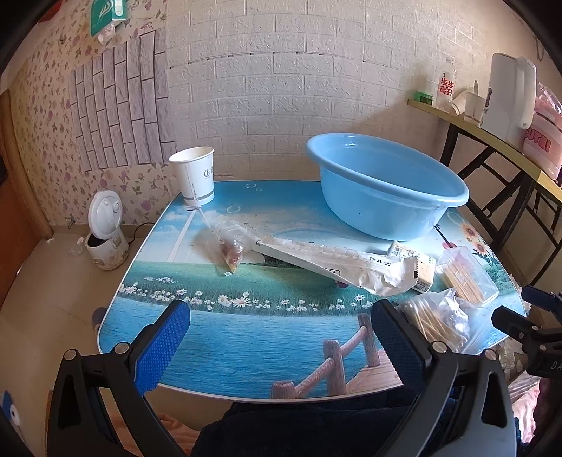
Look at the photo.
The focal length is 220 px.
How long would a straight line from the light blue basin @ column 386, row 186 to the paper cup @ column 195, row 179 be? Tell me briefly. They're about 25.9 centimeters apart.
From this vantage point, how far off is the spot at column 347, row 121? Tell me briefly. Roughly 65.4 centimeters.
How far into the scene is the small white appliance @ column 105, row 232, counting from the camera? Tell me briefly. Somewhere near 73.5 centimeters.
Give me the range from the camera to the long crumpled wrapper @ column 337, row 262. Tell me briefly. Roughly 20.0 centimeters from the viewpoint.
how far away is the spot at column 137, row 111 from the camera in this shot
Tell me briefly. I'd say 61.8 centimeters.
